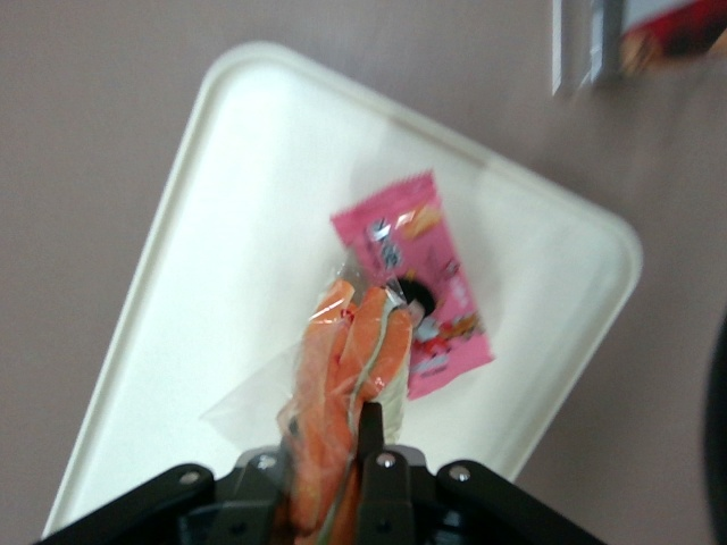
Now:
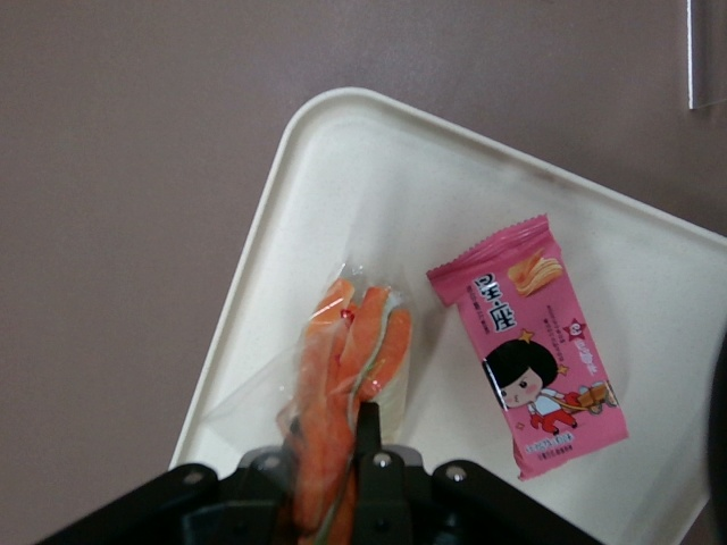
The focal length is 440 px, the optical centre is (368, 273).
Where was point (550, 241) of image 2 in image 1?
[433, 191]
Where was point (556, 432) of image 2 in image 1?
[433, 355]
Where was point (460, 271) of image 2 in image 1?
[358, 216]
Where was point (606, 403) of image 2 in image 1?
[475, 330]
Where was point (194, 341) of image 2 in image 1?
[112, 277]
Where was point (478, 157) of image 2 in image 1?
[381, 117]
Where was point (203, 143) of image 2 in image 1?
[122, 84]
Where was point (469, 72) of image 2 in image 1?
[375, 39]
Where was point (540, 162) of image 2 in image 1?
[432, 126]
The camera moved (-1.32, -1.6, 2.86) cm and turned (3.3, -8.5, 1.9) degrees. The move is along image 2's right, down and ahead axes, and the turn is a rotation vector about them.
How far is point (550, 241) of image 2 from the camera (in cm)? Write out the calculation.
Same point in image 1: (433, 191)
Lens distortion: small
Without the rotation = (433, 191) rotated by (-3.3, 8.5, -1.9) degrees = (498, 211)
Parallax in x = 498 - 550 = -52 px
Pixels from centre = 498 - 368 = 130 px
Depth = (focal length * move right - pixels from centre * move ahead) / parallax = (440 * (-1.32) - 130 * 2.86) / (-52) = (-580.8 - 371.8) / (-52) = -952.6 / (-52) = 18.3 cm
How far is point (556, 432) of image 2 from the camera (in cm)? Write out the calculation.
Same point in image 1: (433, 355)
Lens distortion: small
Without the rotation = (433, 355) rotated by (-3.3, 8.5, -1.9) degrees = (506, 381)
Parallax in y = 381 - 432 = -51 px
Pixels from centre = 381 - 273 = 108 px
Depth = (focal length * move down - pixels from centre * move ahead) / parallax = (440 * (-1.6) - 108 * 2.86) / (-51) = (-704 - 308.88) / (-51) = -1012.88 / (-51) = 19.9 cm
